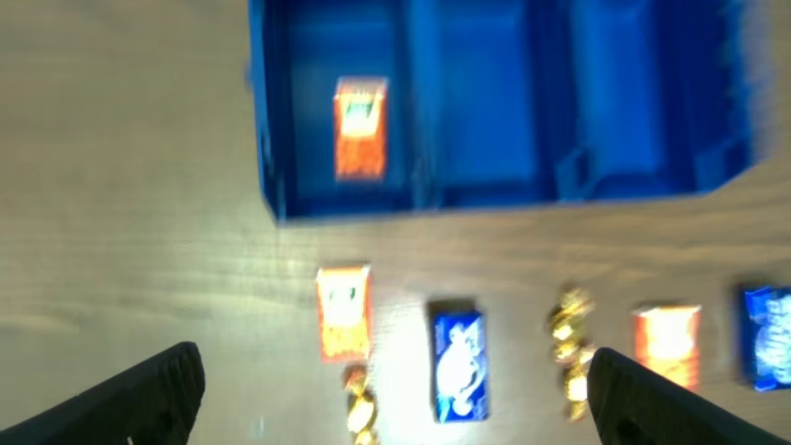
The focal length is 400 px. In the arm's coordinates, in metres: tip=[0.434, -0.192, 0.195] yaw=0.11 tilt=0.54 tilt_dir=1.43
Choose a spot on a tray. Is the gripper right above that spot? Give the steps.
Tray: at (266, 148)
Where the gripper would land: (365, 286)
Gap right in the picture ≈ -0.059 m
Gap up in the picture ≈ 0.084 m
Picture right, in the arm's axes = (cos(yaw), sin(yaw)) = (cos(0.11), sin(0.11)) = (0.994, 0.110)
Picture up, in the arm's axes = (-sin(yaw), cos(yaw)) = (-0.110, 0.994)
Move = gap right × picture right + gap up × picture up = -0.059 × (0.994, 0.110) + 0.084 × (-0.110, 0.994) = (-0.068, 0.077) m
Goal = tip + move = (0.434, -0.192) + (-0.068, 0.077) = (0.366, -0.115) m
Distance to move = √((-0.068)² + 0.077²) = 0.103 m
Lined up (within 0.02 m)? 0.103 ≥ 0.02, so no
